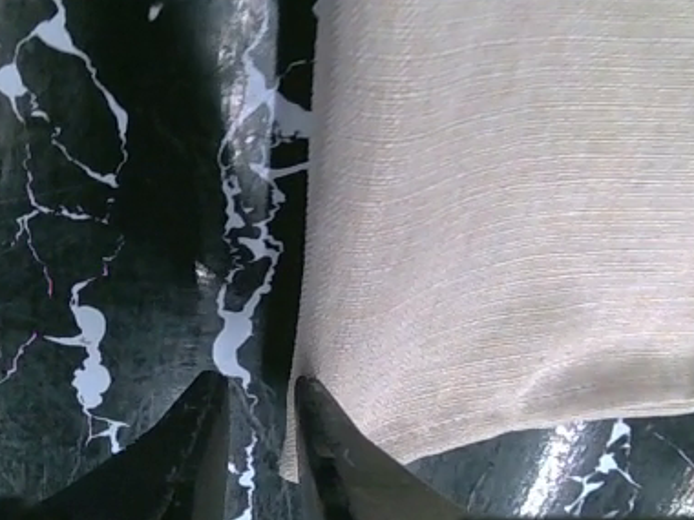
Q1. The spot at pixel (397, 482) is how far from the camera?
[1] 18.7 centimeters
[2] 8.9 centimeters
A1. [2]

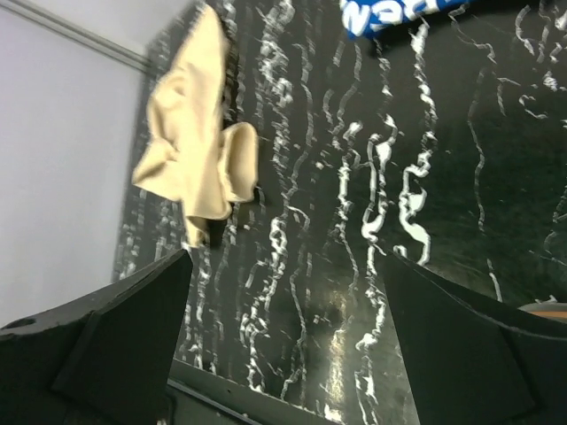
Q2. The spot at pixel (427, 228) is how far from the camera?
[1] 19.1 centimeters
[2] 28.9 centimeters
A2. [2]

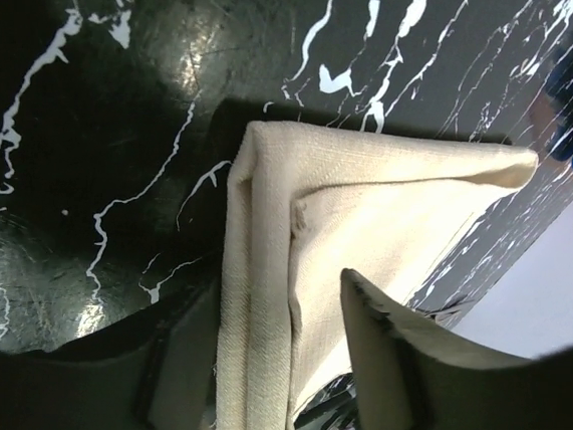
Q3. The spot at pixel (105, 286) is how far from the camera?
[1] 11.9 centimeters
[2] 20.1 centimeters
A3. [1]

